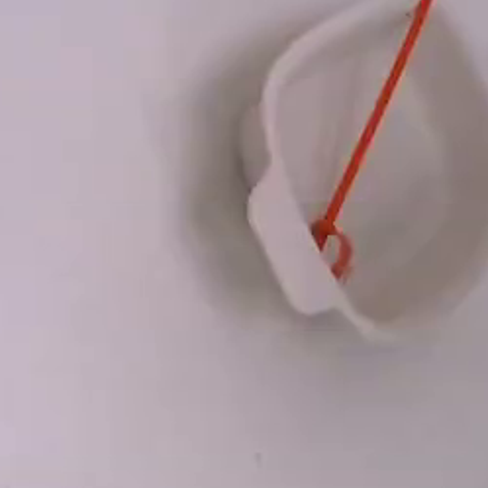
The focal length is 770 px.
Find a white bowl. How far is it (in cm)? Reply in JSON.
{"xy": [430, 202], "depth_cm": 44.0}
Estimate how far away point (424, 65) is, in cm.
43.3
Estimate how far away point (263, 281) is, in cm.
34.6
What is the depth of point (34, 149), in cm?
27.8
